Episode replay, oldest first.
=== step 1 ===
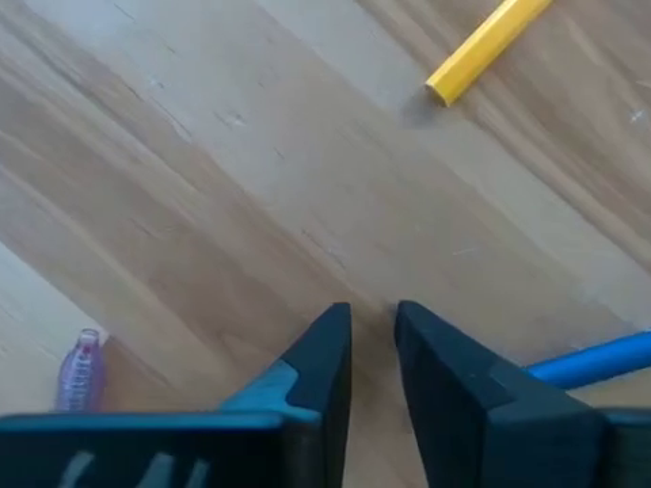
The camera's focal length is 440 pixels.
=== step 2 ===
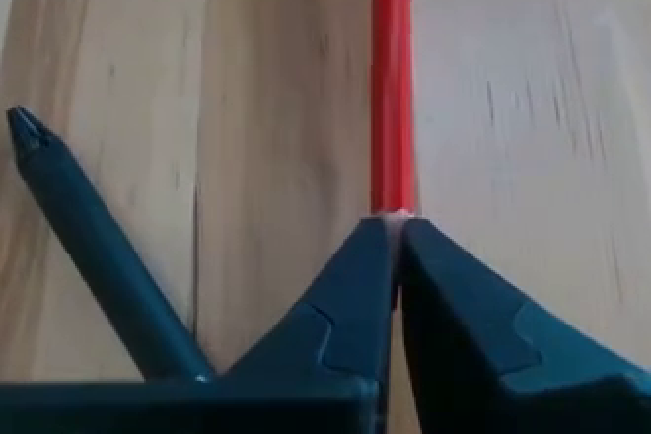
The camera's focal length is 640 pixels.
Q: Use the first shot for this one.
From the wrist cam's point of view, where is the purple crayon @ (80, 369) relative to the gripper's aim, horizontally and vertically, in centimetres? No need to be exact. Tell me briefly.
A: 7 centimeters left and 1 centimeter down, then it's aligned.
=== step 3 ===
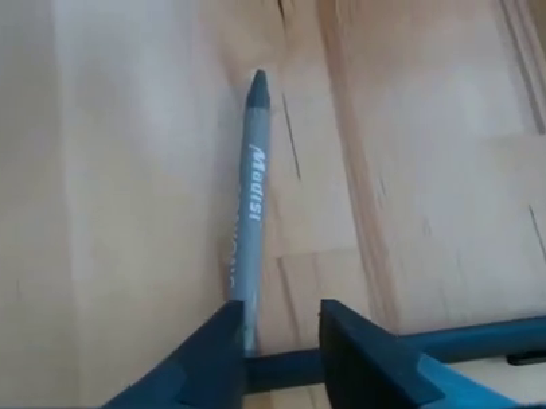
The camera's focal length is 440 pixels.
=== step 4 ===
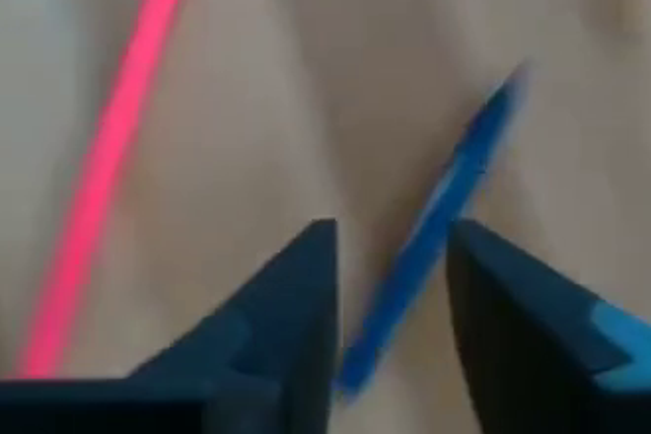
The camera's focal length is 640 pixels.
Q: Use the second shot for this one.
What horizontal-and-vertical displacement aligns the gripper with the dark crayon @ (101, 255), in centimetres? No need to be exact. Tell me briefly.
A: The move is 5 centimeters left and 0 centimeters down.
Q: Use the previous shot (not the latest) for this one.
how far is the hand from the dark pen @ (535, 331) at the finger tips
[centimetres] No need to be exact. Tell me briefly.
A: Looks like 8 centimeters.
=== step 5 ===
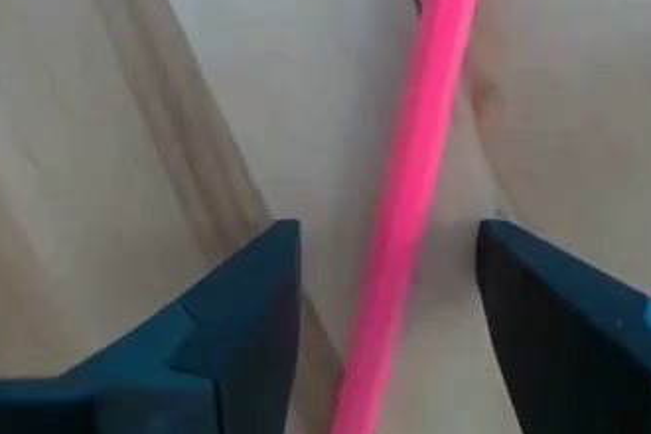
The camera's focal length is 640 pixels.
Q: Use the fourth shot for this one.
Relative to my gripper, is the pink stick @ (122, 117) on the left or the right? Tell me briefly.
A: Confirmed: left.
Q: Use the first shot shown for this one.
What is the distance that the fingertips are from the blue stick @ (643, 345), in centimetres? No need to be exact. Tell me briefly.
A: Around 6 centimeters to the blue stick @ (643, 345).
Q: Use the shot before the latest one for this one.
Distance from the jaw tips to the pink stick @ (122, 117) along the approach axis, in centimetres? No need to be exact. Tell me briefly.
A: About 5 centimeters.
